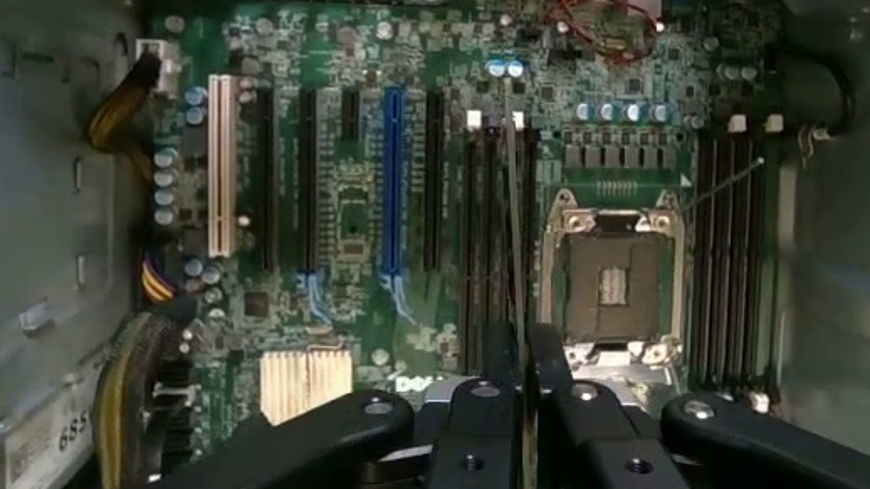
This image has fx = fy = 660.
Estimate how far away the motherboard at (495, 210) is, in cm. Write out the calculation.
Physical span ~ 27.5 cm
Edges: (157, 228), (694, 201)
Span in the image = sqrt((694 - 157)**2 + (228 - 201)**2) = 538 px
Distance from the camera = focal length * physical span / span in the image = 660 * 27.5 / 538 = 33.7 cm
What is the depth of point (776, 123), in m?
0.338
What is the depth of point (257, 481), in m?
0.083
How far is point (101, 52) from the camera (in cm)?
28.1
